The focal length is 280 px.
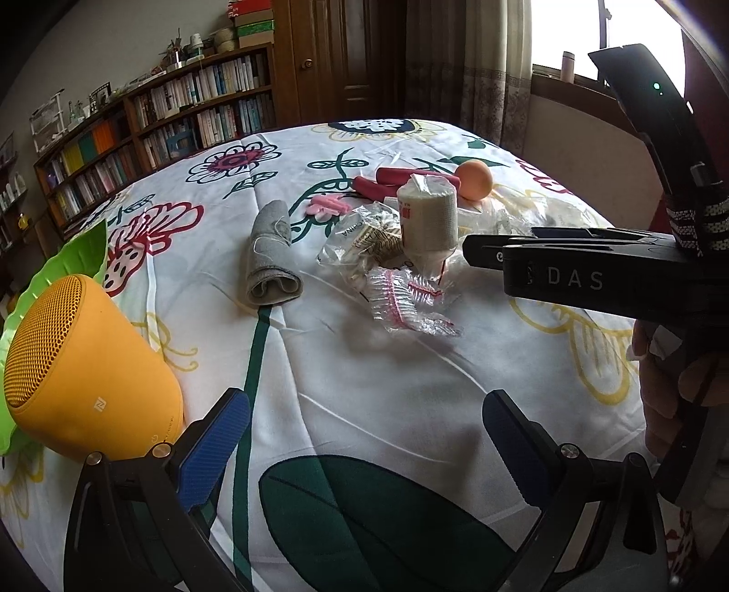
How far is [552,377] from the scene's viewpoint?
0.410 feet

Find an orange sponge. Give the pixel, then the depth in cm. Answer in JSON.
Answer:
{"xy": [474, 180], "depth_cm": 22.5}

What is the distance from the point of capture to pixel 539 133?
0.910 m

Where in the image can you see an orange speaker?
(86,378)

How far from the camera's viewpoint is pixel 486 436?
0.354 feet

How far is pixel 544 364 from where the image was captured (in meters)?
0.131

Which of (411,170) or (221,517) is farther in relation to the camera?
(411,170)

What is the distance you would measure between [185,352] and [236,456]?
7.1cm

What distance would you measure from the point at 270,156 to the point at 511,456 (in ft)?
1.345

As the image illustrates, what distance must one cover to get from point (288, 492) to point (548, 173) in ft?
4.632

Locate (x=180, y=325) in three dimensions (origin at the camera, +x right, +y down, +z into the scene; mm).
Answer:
(-116, 11, 149)

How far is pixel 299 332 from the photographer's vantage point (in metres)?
0.147

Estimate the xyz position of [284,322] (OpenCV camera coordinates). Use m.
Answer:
(-0.045, 0.008, 0.151)

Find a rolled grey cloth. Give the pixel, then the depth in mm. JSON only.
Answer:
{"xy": [270, 255], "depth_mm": 154}

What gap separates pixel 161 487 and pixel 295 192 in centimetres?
25.8

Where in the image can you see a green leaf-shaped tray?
(68,268)

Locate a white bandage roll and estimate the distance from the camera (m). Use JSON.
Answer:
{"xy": [427, 219], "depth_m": 0.155}

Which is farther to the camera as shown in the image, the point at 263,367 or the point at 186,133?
the point at 186,133

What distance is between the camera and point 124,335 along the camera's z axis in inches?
3.01

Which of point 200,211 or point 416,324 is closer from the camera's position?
point 416,324

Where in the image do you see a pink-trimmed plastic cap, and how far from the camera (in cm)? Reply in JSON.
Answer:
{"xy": [405, 301], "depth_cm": 13.8}

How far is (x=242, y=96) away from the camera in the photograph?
104.3 cm

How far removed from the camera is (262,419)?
115 millimetres
